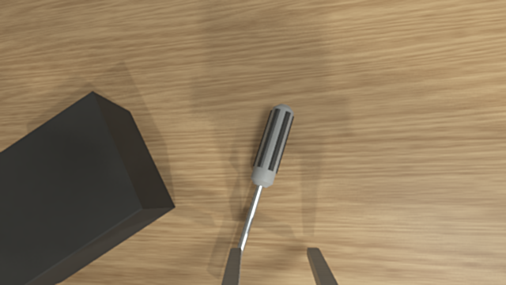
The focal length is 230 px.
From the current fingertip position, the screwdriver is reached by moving 0.3 cm left, 4.4 cm up and 1.9 cm forward.
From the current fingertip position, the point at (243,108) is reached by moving 1.9 cm left, 7.2 cm up and 5.2 cm forward.
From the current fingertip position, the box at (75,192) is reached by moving 10.8 cm left, 3.0 cm up and 0.8 cm forward.
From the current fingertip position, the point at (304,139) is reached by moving 2.2 cm right, 5.4 cm up and 3.5 cm forward.
